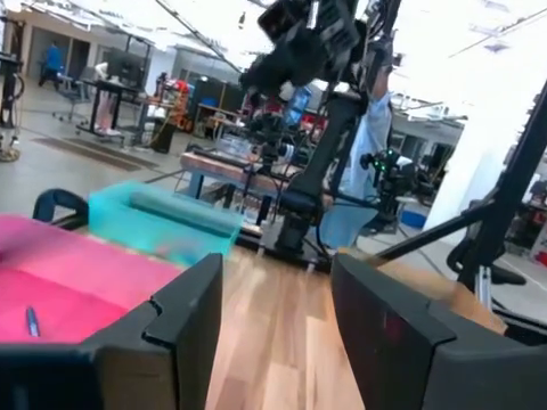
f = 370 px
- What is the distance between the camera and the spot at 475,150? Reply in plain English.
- That's 4.25 m.
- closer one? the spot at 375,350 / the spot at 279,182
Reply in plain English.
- Looks like the spot at 375,350.
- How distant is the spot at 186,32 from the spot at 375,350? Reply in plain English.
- They're about 5.31 m apart.
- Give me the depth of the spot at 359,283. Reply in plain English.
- Its depth is about 0.09 m.
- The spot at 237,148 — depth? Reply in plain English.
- It's about 2.33 m away.
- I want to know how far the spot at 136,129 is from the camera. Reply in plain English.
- Around 5.05 m.
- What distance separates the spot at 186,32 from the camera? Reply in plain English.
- I'd estimate 4.74 m.
